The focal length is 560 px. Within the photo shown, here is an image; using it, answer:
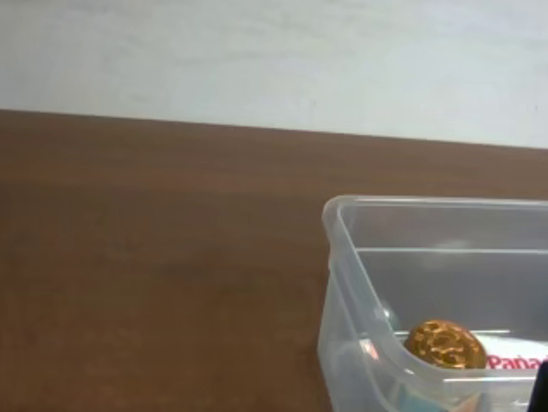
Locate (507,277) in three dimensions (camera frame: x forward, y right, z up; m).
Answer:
(0.364, 0.150, -0.046)

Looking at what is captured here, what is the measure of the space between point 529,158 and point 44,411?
583 millimetres

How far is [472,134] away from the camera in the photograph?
2.206ft

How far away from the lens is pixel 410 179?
0.568m

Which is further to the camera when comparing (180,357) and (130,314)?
(130,314)

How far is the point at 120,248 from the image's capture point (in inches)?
16.11

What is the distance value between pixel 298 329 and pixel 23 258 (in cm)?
19.5

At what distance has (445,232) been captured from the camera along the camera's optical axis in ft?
1.112

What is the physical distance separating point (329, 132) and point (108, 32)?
0.867ft

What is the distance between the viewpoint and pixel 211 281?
39.1cm

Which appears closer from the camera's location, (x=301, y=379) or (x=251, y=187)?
(x=301, y=379)

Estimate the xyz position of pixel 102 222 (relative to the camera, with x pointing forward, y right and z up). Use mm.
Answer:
(435, -133, -13)

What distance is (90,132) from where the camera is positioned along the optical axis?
57.0cm

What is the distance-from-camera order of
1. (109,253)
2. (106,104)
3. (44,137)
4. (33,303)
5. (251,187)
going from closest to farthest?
(33,303) < (109,253) < (251,187) < (44,137) < (106,104)

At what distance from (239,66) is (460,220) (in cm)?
34.1

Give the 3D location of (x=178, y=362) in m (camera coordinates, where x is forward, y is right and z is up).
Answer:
(0.324, -0.055, -0.090)

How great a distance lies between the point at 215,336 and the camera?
345 mm

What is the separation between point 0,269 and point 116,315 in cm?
9.1

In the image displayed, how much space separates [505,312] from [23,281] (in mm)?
321

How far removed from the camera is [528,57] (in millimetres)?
632

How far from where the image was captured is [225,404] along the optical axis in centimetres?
30.3

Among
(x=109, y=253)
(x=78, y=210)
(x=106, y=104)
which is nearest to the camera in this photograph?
(x=109, y=253)

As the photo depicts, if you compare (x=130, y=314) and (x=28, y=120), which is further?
(x=28, y=120)
